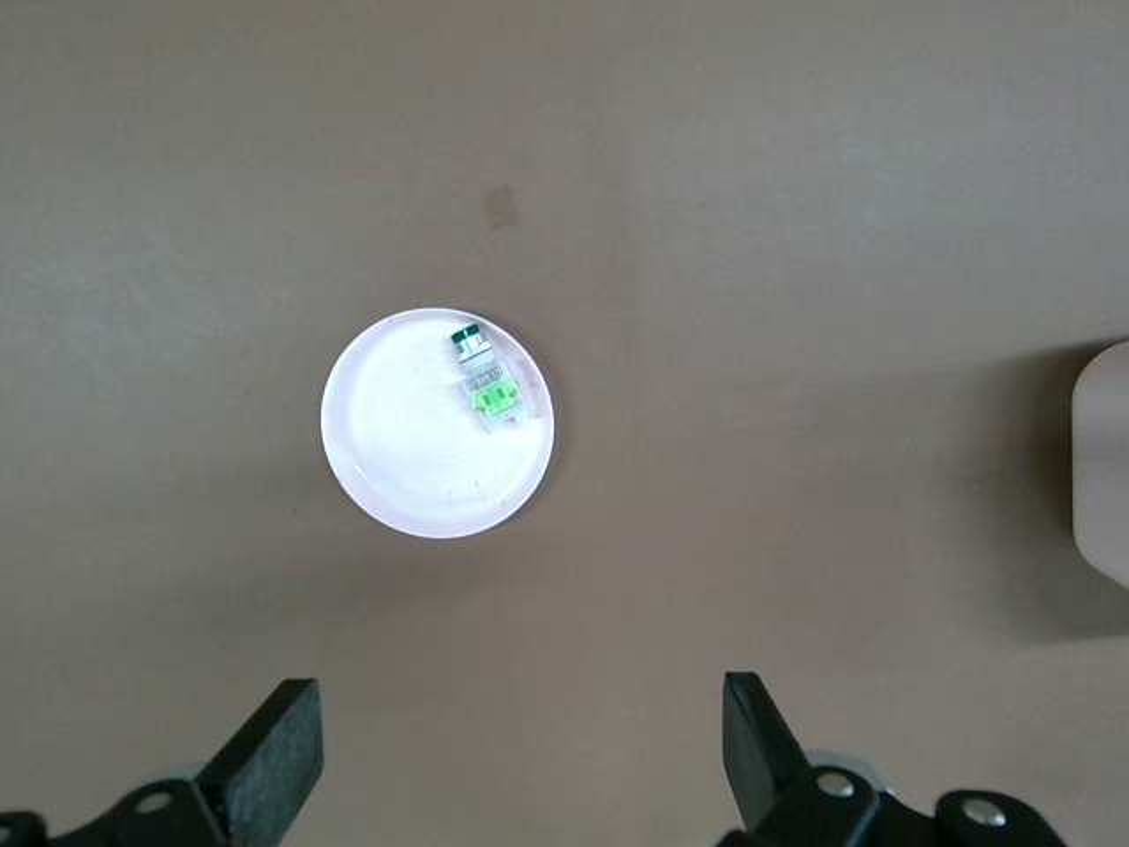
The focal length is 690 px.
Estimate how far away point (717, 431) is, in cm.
55.9
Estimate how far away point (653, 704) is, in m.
0.599
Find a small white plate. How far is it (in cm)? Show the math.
Pixel: (413, 454)
Opposite edges: (321, 423), (553, 423)
Span in the image = 553 - 321 = 232 px
Physical span: about 18.4 cm
Depth = focal length * physical span / span in the image = 690 * 18.4 / 232 = 54.7 cm
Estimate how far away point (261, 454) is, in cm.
56.4
